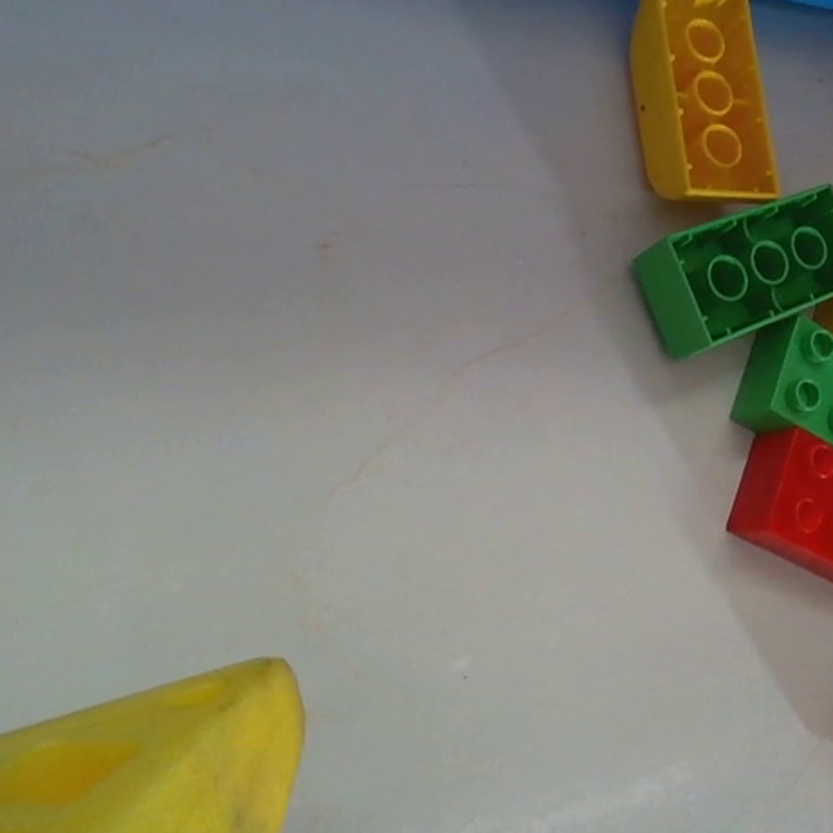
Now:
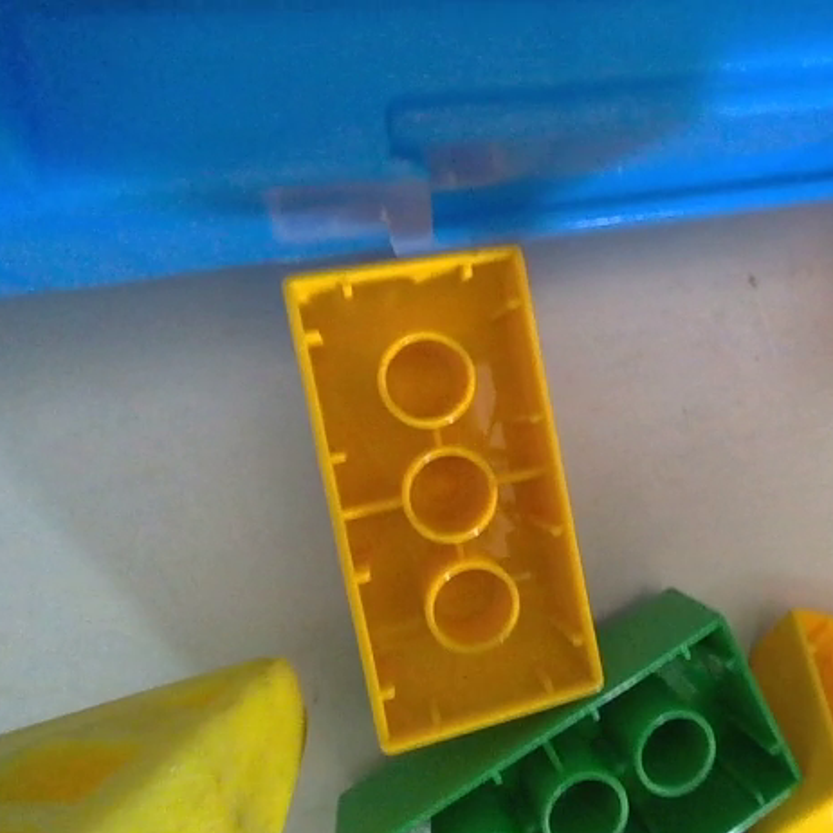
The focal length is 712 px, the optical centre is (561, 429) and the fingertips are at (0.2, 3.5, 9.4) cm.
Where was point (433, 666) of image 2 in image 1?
[706, 165]
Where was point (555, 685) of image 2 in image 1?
[759, 190]
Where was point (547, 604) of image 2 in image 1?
[753, 157]
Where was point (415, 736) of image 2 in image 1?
[701, 189]
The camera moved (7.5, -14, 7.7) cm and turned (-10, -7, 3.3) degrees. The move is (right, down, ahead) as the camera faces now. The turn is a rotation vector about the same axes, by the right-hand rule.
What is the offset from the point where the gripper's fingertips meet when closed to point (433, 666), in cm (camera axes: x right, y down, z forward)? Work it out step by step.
Same point in image 1: (706, 165)
Lens distortion: small
Corrected for the turn = (706, 165) rotated by (10, 7, -3.3) degrees = (796, -12)
Parallax in y = -12 - 666 = -678 px
Pixels from centre = -12 - 429 = -441 px
Depth = (focal length * move down - pixels from centre * move ahead) / parallax = (712 * (-14) - (-441) * 7.7) / (-678) = (-9968 - (-3395.7)) / (-678) = -6572.3 / (-678) = 9.7 cm
Right of the camera = (x - centre x) * depth / focal length = (433 - 561) * 9.7 / 712 = -1.7 cm
Down from the camera = (y - centre y) * depth / focal length = (666 - 429) * 9.7 / 712 = 3.2 cm
From the fingertips = (right, down, depth) - fingertips = (-1.7, 3.2, 9.7) - (0.2, 3.5, 9.4) = (-1.9, -0.3, 0.3) cm
Is that point where the fingertips would close? yes
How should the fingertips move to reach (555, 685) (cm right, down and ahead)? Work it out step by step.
Same point in image 1: (759, 190)
Lens distortion: small
Corrected for the turn = (759, 190) rotated by (10, 7, -3.3) degrees = (858, 11)
Parallax in y = 11 - 685 = -674 px
Pixels from centre = 11 - 429 = -418 px
Depth = (focal length * move down - pixels from centre * move ahead) / parallax = (712 * (-14) - (-418) * 7.7) / (-674) = (-9968 - (-3218.6)) / (-674) = -6749.4 / (-674) = 10.0 cm
Right of the camera = (x - centre x) * depth / focal length = (555 - 561) * 10.0 / 712 = -0.1 cm
Down from the camera = (y - centre y) * depth / focal length = (685 - 429) * 10.0 / 712 = 3.6 cm
From the fingertips = (right, down, depth) - fingertips = (-0.1, 3.6, 10.0) - (0.2, 3.5, 9.4) = (-0.3, 0.1, 0.6) cm
Is that point where the fingertips would close? maybe
